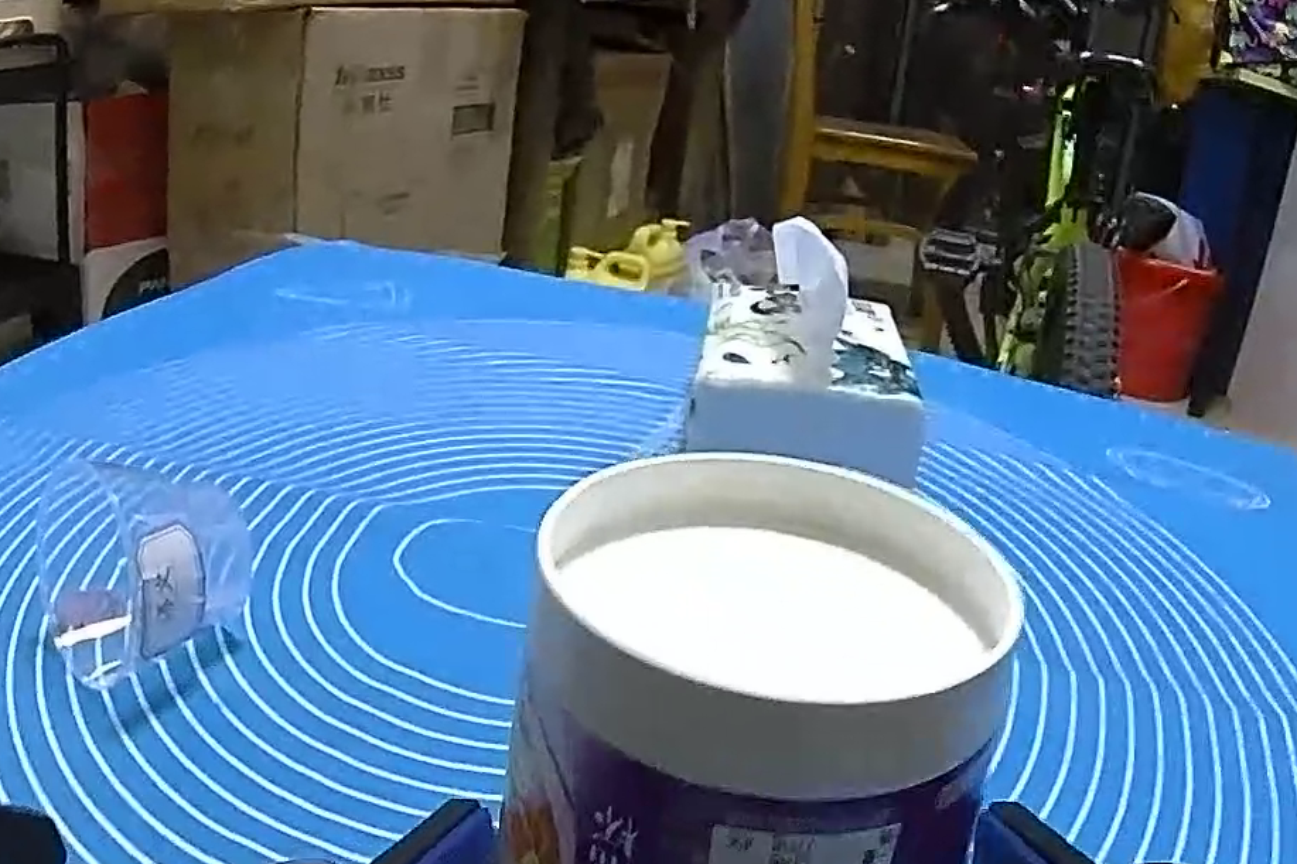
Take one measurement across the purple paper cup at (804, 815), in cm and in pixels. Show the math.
True size ≈ 5.2 cm
Edges: (508, 776), (970, 837)
Size in the image = sqrt((970 - 508)^2 + (837 - 776)^2) = 466 px
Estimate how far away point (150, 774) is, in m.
0.233
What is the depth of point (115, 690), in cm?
25.7
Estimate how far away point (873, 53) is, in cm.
275.2
